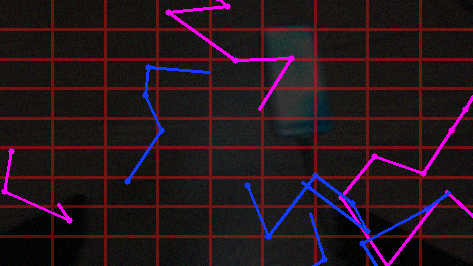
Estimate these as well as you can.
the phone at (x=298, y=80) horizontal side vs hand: right
